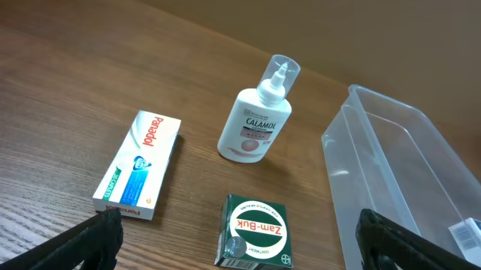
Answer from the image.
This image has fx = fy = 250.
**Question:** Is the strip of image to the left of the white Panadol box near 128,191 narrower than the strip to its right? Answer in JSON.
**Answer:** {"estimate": "yes"}

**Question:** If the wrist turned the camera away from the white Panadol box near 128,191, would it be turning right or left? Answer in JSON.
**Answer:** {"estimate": "right"}

